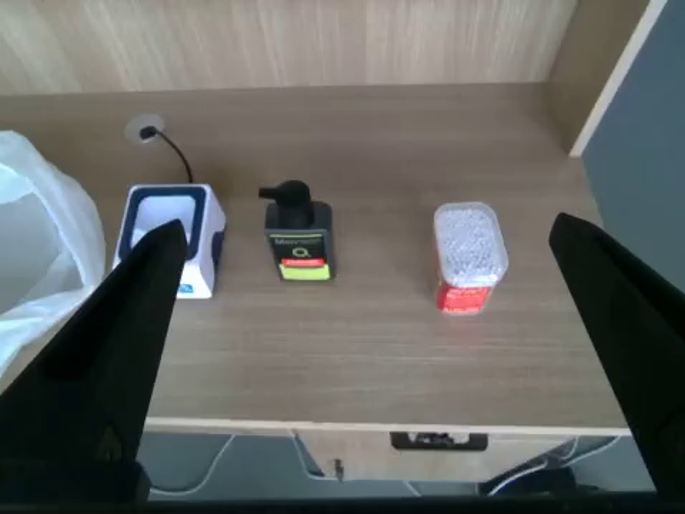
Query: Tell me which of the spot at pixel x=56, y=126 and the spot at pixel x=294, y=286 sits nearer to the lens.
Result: the spot at pixel x=294, y=286
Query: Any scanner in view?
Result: yes
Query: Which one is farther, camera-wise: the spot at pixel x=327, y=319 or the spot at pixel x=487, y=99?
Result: the spot at pixel x=487, y=99
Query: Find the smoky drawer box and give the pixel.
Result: I don't see the smoky drawer box anywhere in the frame.
